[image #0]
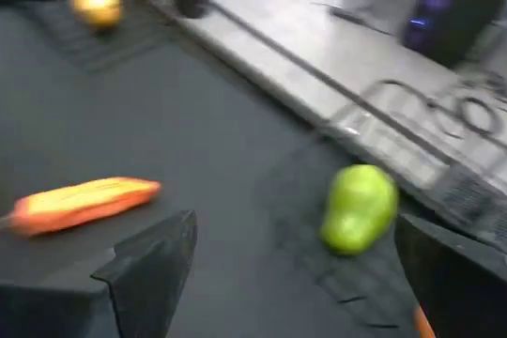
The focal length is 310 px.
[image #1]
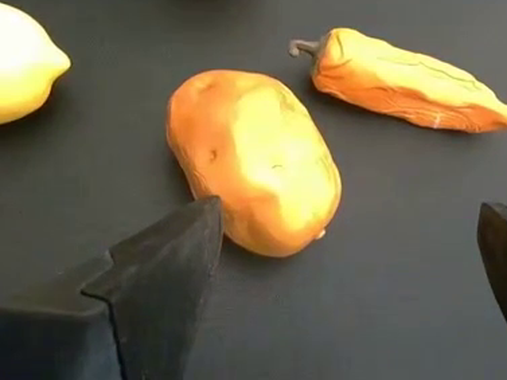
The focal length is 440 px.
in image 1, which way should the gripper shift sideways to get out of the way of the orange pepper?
left
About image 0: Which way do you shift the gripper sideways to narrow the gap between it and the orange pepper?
left
